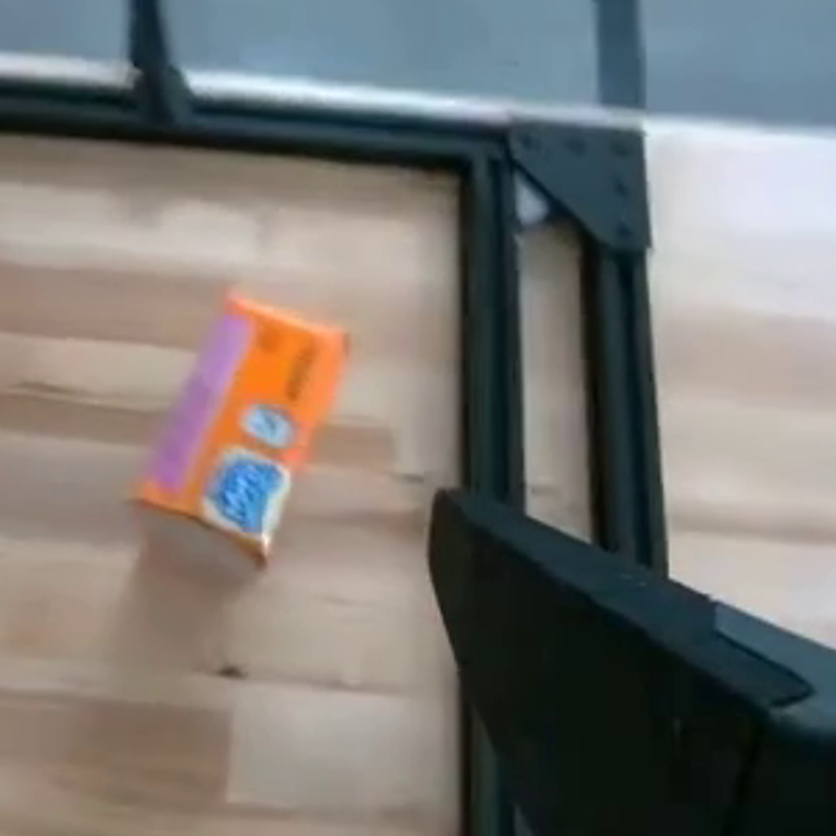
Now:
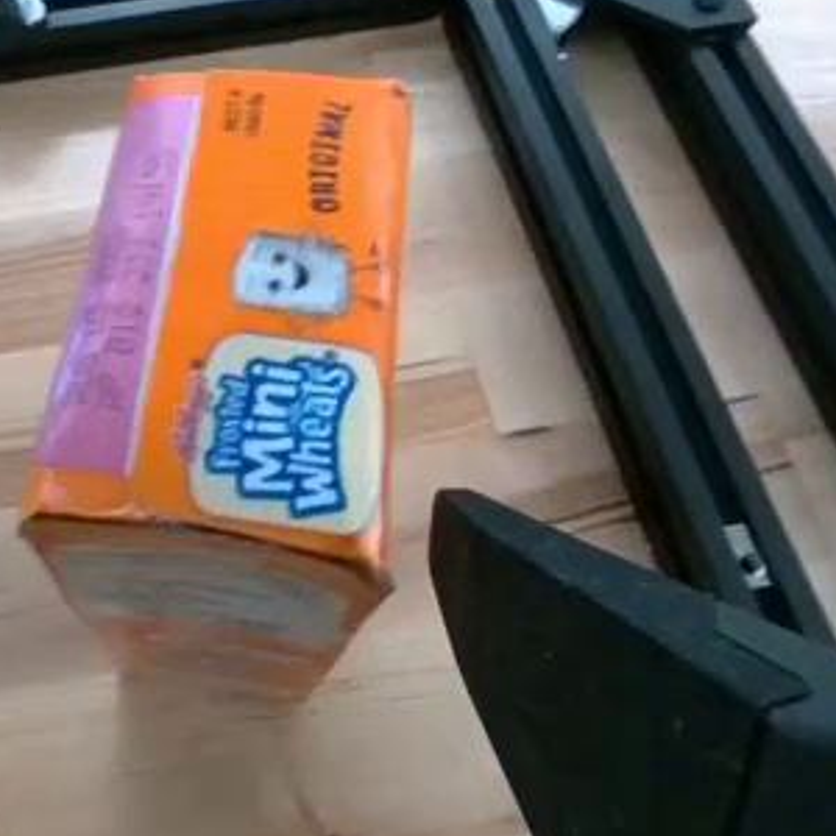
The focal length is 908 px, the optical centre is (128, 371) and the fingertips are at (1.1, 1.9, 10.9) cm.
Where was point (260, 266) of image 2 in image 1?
[255, 417]
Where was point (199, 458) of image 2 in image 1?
[208, 494]
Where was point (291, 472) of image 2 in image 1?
[243, 511]
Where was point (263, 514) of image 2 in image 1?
[228, 524]
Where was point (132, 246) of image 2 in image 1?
[203, 391]
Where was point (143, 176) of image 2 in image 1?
[217, 357]
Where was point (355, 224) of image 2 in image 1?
[303, 408]
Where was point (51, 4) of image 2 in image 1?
[196, 109]
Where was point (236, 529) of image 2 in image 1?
[215, 527]
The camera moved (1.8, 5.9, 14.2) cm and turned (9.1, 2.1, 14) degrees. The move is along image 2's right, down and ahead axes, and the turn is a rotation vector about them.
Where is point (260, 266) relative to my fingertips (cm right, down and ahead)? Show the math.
Same point in image 1: (255, 417)
Lens distortion: small
Without the rotation = (255, 417) rotated by (-9.1, -2.1, -14) degrees = (249, 533)
Shift in y = 533 - 266 = 267 px
Pixels from centre = 533 - 371 = 162 px
Depth = (focal length * move down - pixels from centre * move ahead) / shift = (908 * 5.9 - 162 * 14.2) / 267 = (5357.2 - 2300.4) / 267 = 3056.8 / 267 = 11.4 cm
Right of the camera = (x - centre x) * depth / focal length = (260 - 128) * 11.4 / 908 = 1.7 cm
Down from the camera = (y - centre y) * depth / focal length = (266 - 371) * 11.4 / 908 = -1.3 cm
Offset = (right, down, depth) - fingertips = (1.7, -1.3, 11.4) - (1.1, 1.9, 10.9) = (0.6, -3.2, 0.5) cm
Would closing now pinch that exact spot? no
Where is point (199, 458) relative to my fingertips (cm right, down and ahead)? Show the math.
Same point in image 1: (208, 494)
Lens distortion: small
Without the rotation = (208, 494) rotated by (-9.1, -2.1, -14) degrees = (223, 623)
Shift in y = 623 - 458 = 165 px
Pixels from centre = 623 - 371 = 252 px
Depth = (focal length * move down - pixels from centre * move ahead) / shift = (908 * 5.9 - 252 * 14.2) / 165 = (5357.2 - 3578.4) / 165 = 1778.8 / 165 = 10.8 cm
Right of the camera = (x - centre x) * depth / focal length = (199 - 128) * 10.8 / 908 = 0.8 cm
Down from the camera = (y - centre y) * depth / focal length = (458 - 371) * 10.8 / 908 = 1.0 cm
Offset = (right, down, depth) - fingertips = (0.8, 1.0, 10.8) - (1.1, 1.9, 10.9) = (-0.3, -0.9, -0.1) cm
Would closing now pinch that exact spot? yes
